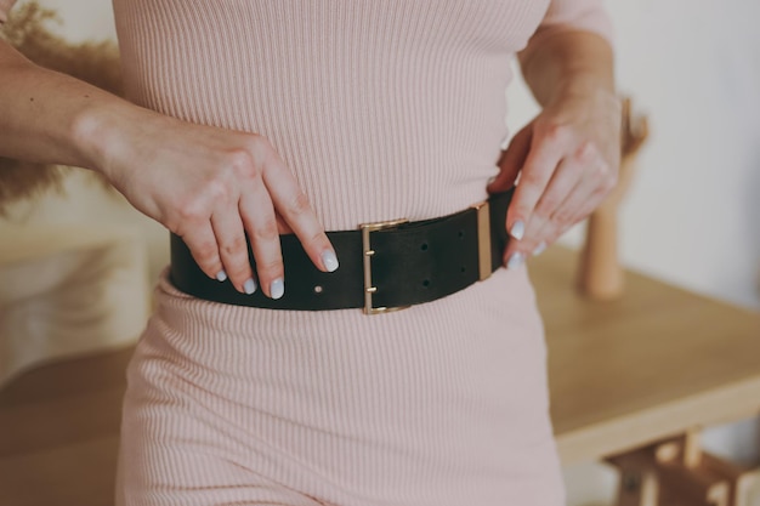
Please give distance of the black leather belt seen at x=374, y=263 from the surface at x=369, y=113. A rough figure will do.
0.11 meters

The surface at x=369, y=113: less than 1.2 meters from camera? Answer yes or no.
yes

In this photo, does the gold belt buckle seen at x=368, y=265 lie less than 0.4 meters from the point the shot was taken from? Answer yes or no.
no

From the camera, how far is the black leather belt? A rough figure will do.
1.00 meters

